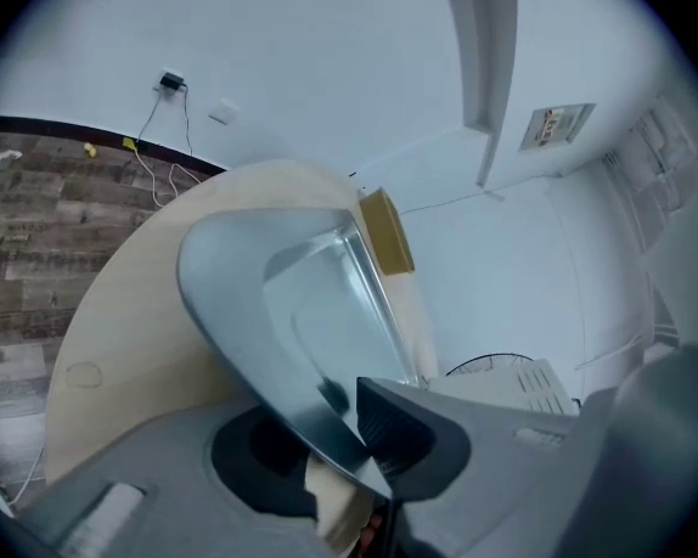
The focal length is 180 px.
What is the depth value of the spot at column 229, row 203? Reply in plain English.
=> Along the camera's viewing axis, the spot at column 229, row 203 is 0.09 m out.
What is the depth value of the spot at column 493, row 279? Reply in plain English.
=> Along the camera's viewing axis, the spot at column 493, row 279 is 1.34 m out.
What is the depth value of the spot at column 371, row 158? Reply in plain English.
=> Along the camera's viewing axis, the spot at column 371, row 158 is 1.04 m out.
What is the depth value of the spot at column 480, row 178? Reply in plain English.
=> Along the camera's viewing axis, the spot at column 480, row 178 is 1.24 m out.
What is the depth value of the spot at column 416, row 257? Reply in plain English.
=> Along the camera's viewing axis, the spot at column 416, row 257 is 1.58 m out.
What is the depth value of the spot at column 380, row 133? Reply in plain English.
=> Along the camera's viewing axis, the spot at column 380, row 133 is 0.86 m out.
